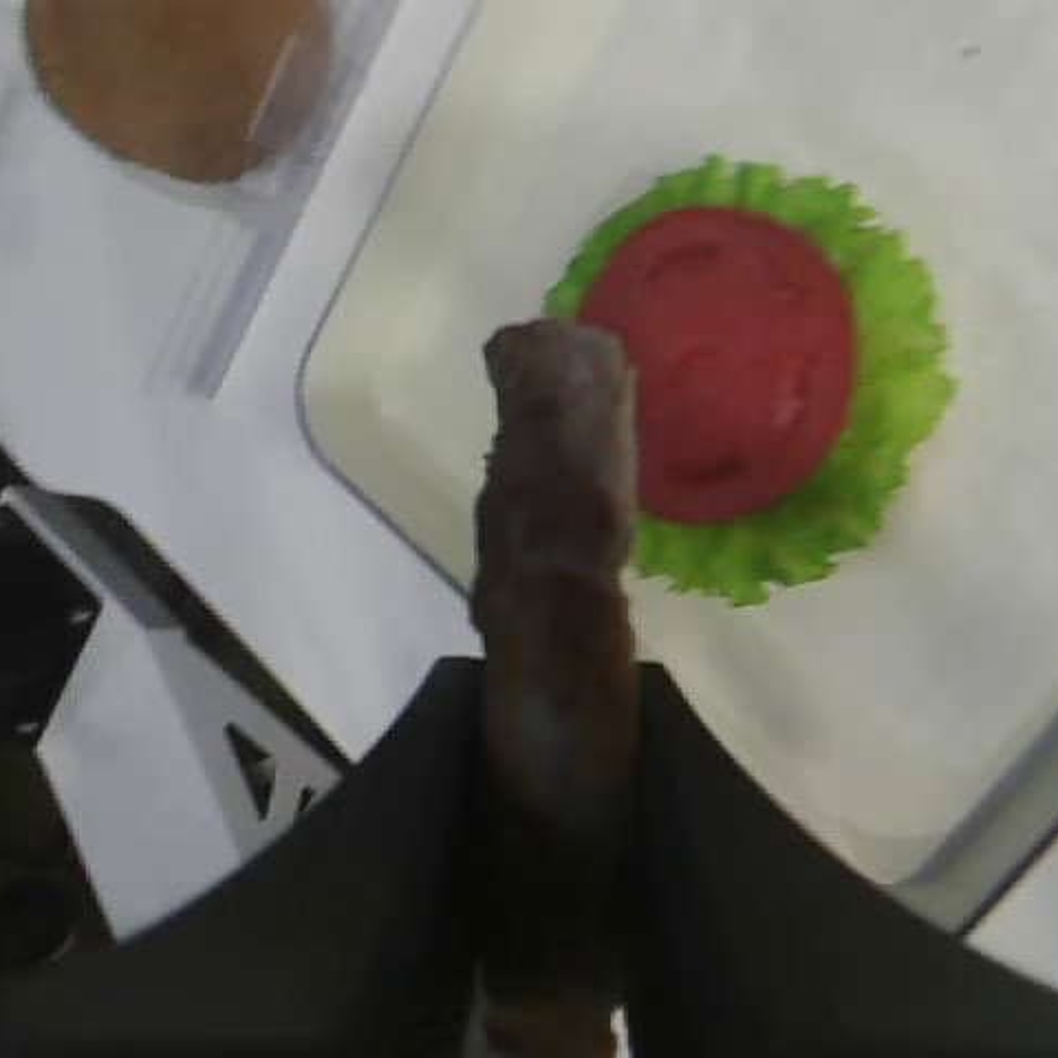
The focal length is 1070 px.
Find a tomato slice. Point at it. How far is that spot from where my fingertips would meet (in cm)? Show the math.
Where the fingertips would meet: pixel (559, 716), depth ≈ 12.2 cm
Tomato slice: pixel (730, 314), depth ≈ 27.4 cm
Forward = object depth - fingertip depth = 27.4 - 12.2 = 15.2 cm
Right of the fingertips ≈ 4.3 cm
Down from the fingertips ≈ -7.1 cm
Straight-line distance = √(forward² + right² + down²) = √(15.2² + 4.3² + (-7.1)²) = 17.3 cm
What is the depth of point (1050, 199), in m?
0.26
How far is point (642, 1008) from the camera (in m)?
0.09
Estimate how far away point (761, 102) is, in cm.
29.7
